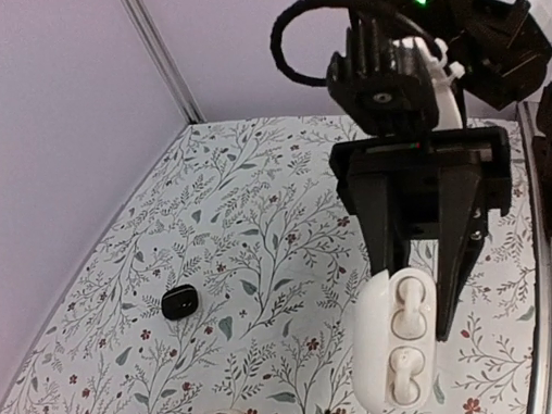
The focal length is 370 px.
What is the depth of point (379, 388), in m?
0.143
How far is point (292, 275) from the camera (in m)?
0.469
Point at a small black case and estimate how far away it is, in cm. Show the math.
Location: (179, 300)
Edges: (174, 287), (184, 316)
Size in pixels = sqrt((184 - 174)^2 + (316 - 287)^2) = 31 px
Actual size ≈ 4.1 cm
Depth = focal length * actual size / size in pixels = 370 * 4.1 / 31 = 48.9 cm
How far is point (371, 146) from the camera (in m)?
0.194
